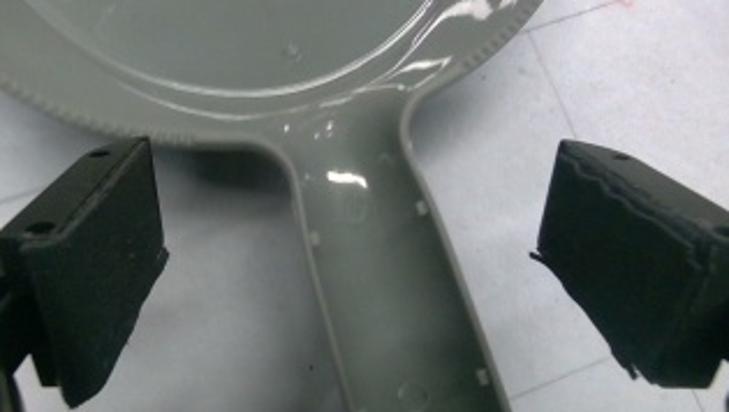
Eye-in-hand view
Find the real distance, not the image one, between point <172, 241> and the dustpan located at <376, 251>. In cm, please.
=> 6.2 cm
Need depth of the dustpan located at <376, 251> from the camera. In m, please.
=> 0.093 m
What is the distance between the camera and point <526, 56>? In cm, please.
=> 14.7 cm
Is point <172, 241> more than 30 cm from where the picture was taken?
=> no
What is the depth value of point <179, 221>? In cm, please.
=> 12.8 cm
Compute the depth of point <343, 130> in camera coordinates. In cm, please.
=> 10.7 cm
